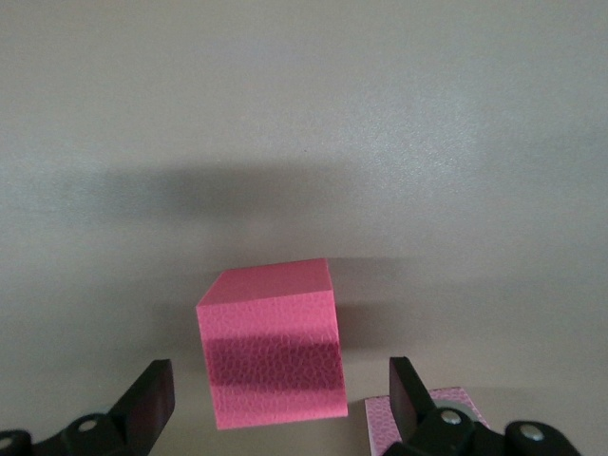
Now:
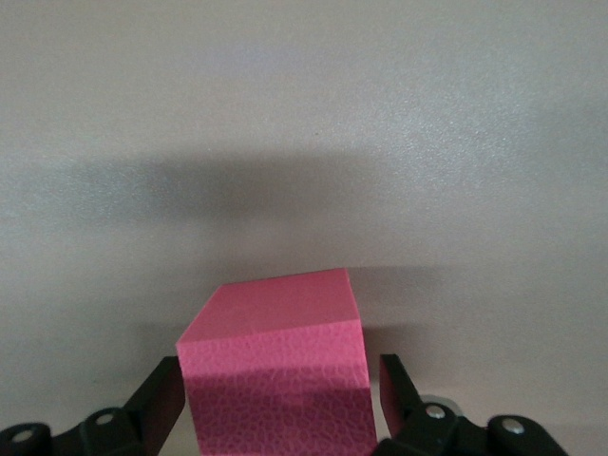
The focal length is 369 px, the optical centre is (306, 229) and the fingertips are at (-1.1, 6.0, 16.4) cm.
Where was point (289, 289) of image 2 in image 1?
[280, 272]
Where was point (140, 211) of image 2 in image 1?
[160, 208]
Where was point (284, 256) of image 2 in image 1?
[276, 247]
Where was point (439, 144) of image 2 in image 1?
[401, 162]
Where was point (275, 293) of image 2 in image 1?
[269, 275]
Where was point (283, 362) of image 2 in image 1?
[275, 321]
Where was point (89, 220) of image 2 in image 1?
[118, 215]
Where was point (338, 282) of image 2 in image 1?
[319, 267]
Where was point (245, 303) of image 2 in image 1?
[246, 281]
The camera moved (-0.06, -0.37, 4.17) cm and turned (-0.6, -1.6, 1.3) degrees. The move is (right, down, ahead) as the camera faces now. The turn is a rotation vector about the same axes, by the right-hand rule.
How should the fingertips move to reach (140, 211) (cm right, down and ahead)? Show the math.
In image 1: (160, 208)
Lens distortion: small
With the camera's turn undone = (160, 208) rotated by (0.6, 1.6, -1.3) degrees = (171, 208)
Parallax in x = 171 − 140 = 31 px
Pixels from centre = 171 − 306 = -135 px
Depth = (focal length × move right − pixels from centre × move ahead) ÷ parallax = (369 × (-0.06) − (-135) × 4.17) ÷ 31 = (-22.14 − (-562.95)) ÷ 31 = 540.81 ÷ 31 = 17.4 cm
Right of the camera = (x − centre x) × depth ÷ focal length = (140 − 306) × 17.4 ÷ 369 = -7.8 cm
Down from the camera = (y − centre y) × depth ÷ focal length = (211 − 229) × 17.4 ÷ 369 = -0.8 cm
Offset = (right, down, depth) − fingertips = (-7.8, -0.8, 17.4) − (-1.1, 6.0, 16.4) = (-6.7, -6.8, 1.0) cm
Between the fingers? no
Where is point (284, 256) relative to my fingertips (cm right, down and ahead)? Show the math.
In image 1: (276, 247)
Lens distortion: small
With the camera's turn undone = (276, 247) rotated by (0.6, 1.6, -1.3) degrees = (287, 244)
Parallax in y = 244 − 256 = -12 px
Pixels from centre = 244 − 229 = 15 px
Depth = (focal length × move down − pixels from centre × move ahead) ÷ parallax = (369 × (-0.37) − 15 × 4.17) ÷ (-12) = (-136.53 − 62.55) ÷ (-12) = -199.08 ÷ (-12) = 16.6 cm
Right of the camera = (x − centre x) × depth ÷ focal length = (284 − 306) × 16.6 ÷ 369 = -1.0 cm
Down from the camera = (y − centre y) × depth ÷ focal length = (256 − 229) × 16.6 ÷ 369 = 1.2 cm
Offset = (right, down, depth) − fingertips = (-1.0, 1.2, 16.6) − (-1.1, 6.0, 16.4) = (0.1, -4.8, 0.2) cm
Between the fingers? no
